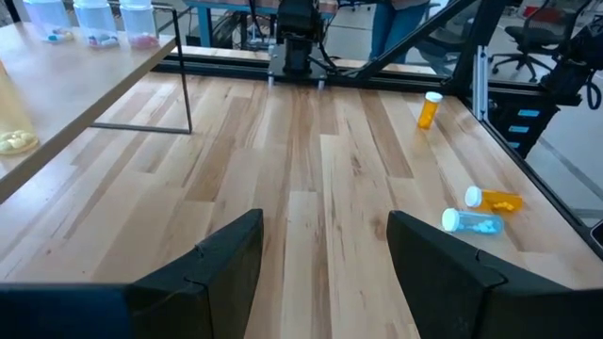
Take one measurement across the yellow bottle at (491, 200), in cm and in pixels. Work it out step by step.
True size ≈ 6.9 cm
Endpoints: (466, 195), (521, 206)
Size in the image = √((521 - 466)² + (206 - 195)²) = 56 px
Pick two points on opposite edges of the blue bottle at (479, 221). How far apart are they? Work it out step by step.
True size ≈ 6.8 cm
Endpoints: (442, 219), (503, 223)
Size in the image = √((503 - 442)² + (223 - 219)²) = 61 px
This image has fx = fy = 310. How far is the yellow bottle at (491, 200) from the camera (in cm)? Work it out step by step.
Distance = focal length × true size / size in the image = 310 × 6.9 / 56 = 38.2 cm
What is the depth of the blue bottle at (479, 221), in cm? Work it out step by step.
Distance = focal length × true size / size in the image = 310 × 6.8 / 61 = 34.6 cm
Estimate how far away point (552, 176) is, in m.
1.832
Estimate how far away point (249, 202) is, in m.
0.368
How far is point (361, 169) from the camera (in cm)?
43.8
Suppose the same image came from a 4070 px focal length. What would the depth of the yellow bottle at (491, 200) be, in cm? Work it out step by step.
Distance = focal length × true size / size in the image = 4070 × 6.9 / 56 = 501.5 cm
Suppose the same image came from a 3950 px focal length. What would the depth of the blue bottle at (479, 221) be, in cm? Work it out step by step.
Distance = focal length × true size / size in the image = 3950 × 6.8 / 61 = 440.3 cm
